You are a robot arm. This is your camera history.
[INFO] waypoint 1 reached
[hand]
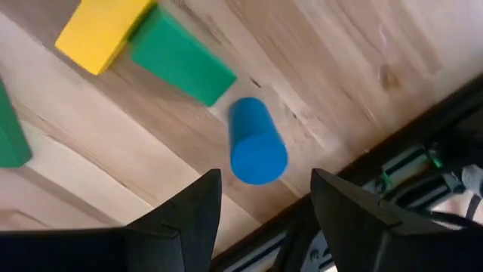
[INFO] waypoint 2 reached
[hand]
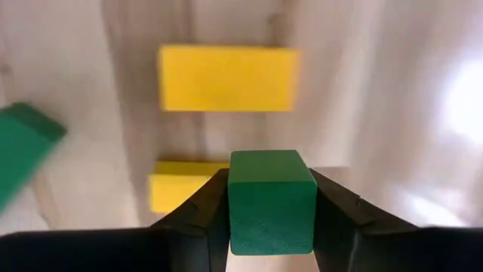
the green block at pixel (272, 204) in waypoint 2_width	30 millimetres
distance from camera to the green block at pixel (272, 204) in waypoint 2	81 millimetres
